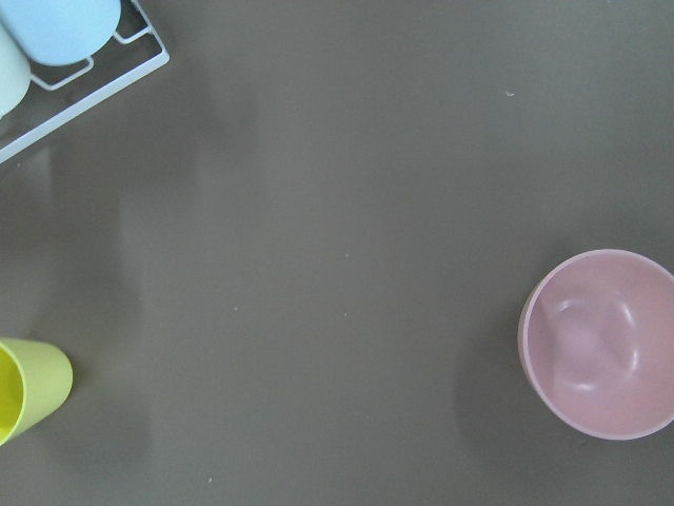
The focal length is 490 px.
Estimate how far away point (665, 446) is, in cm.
40.2
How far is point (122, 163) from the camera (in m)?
0.404
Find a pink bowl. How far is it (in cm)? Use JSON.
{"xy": [595, 337], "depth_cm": 40.5}
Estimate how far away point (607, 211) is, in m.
0.419
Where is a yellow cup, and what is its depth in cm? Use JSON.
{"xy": [36, 371], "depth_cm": 32.6}
